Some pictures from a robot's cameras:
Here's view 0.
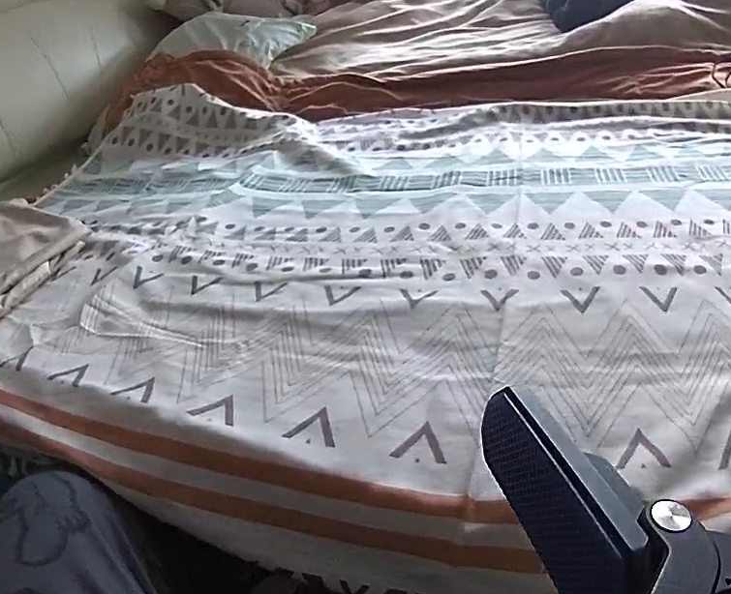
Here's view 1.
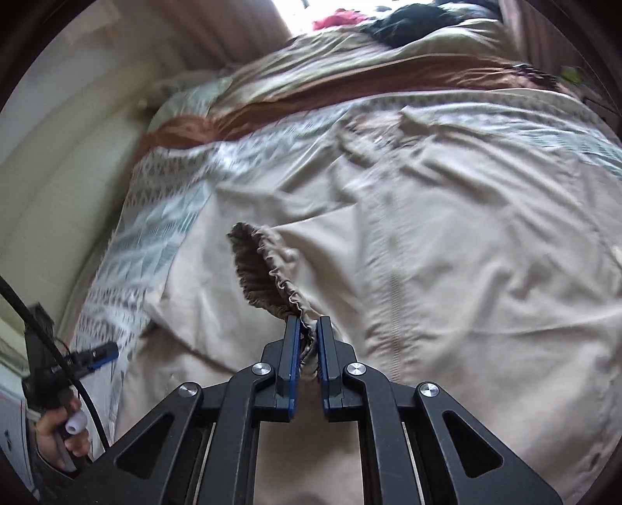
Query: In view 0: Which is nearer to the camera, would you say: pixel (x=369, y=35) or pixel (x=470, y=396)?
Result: Pixel (x=470, y=396)
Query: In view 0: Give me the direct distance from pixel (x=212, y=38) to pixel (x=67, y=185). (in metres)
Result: Approx. 0.57 m
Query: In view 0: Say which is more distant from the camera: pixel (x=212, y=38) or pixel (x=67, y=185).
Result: Pixel (x=212, y=38)
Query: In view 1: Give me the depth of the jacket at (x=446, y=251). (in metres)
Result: Approx. 0.20 m
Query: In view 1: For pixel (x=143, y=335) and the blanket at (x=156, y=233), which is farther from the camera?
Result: The blanket at (x=156, y=233)
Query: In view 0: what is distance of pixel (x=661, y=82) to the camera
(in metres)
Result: Approx. 1.16 m
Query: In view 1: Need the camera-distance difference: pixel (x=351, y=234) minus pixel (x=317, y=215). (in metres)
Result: Approx. -0.04 m
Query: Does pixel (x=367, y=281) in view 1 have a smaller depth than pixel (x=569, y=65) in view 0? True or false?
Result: True
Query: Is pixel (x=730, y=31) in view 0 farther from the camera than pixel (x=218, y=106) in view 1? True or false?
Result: True
